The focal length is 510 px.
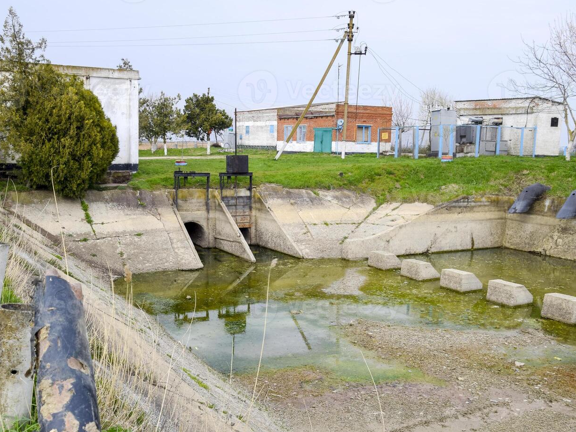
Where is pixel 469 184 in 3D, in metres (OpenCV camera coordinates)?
(7.87, -1.35, 22.07)

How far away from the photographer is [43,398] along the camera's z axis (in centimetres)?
195

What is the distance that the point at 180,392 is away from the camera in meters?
5.42

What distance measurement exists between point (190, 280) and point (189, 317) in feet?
9.94

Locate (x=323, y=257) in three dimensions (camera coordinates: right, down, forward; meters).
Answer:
(1.24, 1.44, 17.69)

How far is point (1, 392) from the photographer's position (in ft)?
9.07

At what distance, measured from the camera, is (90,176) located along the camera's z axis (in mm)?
15963

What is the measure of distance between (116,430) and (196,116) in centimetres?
3582

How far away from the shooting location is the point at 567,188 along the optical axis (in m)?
20.3

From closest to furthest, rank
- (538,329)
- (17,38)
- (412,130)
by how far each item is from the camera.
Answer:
(538,329) → (17,38) → (412,130)

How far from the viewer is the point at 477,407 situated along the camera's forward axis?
738 cm

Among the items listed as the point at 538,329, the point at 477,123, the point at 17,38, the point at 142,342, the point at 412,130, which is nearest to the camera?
the point at 142,342

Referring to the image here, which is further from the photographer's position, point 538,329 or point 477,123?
point 477,123

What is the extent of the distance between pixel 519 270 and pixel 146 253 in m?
12.1

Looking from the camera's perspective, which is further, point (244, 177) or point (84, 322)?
point (244, 177)

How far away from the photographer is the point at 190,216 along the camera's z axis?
18482 millimetres

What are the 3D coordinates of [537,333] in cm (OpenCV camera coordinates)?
(529, 250, 1083)

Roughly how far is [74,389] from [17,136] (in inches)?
577

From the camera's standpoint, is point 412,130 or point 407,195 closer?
point 407,195

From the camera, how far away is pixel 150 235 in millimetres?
15939

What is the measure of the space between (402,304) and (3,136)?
1245cm

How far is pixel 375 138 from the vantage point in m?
37.7

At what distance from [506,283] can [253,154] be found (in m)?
24.2
